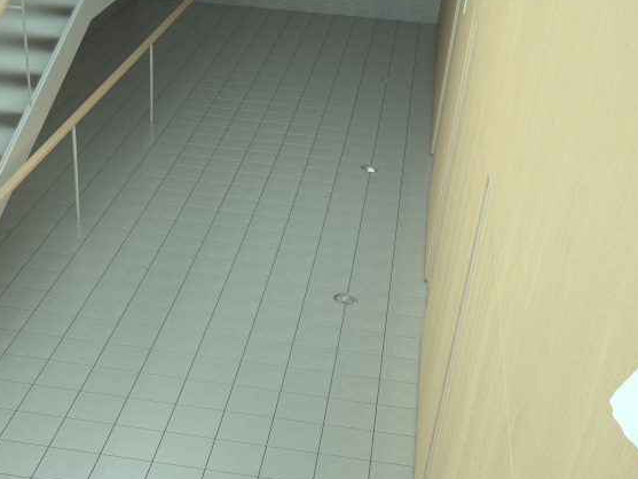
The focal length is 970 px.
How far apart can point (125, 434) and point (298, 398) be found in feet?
3.97

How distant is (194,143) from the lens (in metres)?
10.7

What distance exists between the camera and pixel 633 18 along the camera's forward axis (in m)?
2.12

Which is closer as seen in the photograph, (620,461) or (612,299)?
(620,461)

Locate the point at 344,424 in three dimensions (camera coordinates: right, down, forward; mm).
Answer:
(172, 1161, 6199)

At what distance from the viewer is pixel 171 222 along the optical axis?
8848mm

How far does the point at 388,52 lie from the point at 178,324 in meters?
8.31

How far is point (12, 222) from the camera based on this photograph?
8566 millimetres

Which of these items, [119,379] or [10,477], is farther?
[119,379]

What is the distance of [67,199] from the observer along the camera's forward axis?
9122mm

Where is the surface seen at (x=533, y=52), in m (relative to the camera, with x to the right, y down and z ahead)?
(0.71, -0.59, 3.64)

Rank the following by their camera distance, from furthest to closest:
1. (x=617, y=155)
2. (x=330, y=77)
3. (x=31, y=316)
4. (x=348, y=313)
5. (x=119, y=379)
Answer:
(x=330, y=77)
(x=348, y=313)
(x=31, y=316)
(x=119, y=379)
(x=617, y=155)

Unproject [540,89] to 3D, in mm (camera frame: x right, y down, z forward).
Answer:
(671, -430, 3288)

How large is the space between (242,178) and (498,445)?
738 cm

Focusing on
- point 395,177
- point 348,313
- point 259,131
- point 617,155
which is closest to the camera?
point 617,155

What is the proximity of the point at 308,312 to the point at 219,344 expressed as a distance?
865 mm

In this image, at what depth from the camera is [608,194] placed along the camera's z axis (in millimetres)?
2020

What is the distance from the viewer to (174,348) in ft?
22.5

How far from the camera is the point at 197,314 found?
24.2 ft

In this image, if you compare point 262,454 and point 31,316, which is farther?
point 31,316

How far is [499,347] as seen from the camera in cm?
312

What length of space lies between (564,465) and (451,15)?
9.65 metres

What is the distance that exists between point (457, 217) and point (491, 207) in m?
1.70
